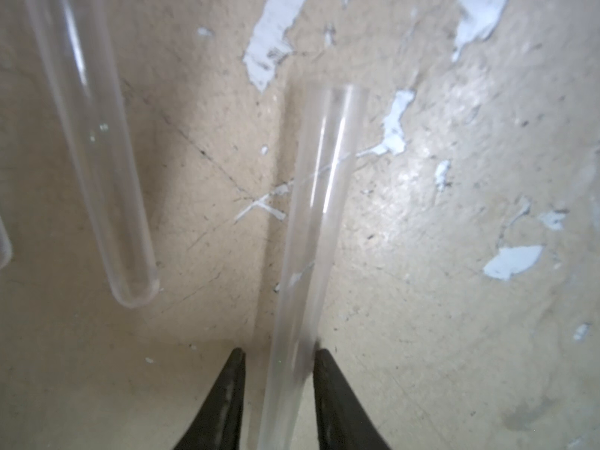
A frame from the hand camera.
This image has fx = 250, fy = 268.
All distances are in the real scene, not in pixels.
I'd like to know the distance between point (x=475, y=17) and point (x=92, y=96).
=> ~4 inches
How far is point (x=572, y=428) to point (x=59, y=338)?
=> 9 inches or so.
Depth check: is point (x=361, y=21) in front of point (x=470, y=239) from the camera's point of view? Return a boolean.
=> true
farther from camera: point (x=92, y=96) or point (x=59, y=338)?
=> Point (x=59, y=338) lies farther out.
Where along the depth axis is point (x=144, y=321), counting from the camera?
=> Depth: 4 inches.
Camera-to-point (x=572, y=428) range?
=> It's roughly 5 inches from the lens.
